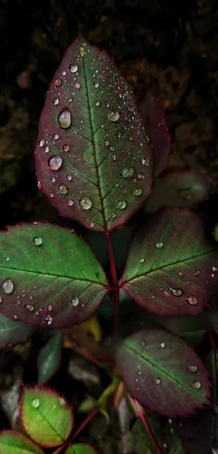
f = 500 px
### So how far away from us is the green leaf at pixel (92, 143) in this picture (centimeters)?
around 10.6 centimeters

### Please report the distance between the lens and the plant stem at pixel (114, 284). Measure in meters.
around 0.119 meters

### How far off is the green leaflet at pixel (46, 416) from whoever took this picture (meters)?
around 0.121 meters

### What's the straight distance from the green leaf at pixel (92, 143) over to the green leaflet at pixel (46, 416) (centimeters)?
around 6.6 centimeters

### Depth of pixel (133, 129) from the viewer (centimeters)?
around 10.6 centimeters

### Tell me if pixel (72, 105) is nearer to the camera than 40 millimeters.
no

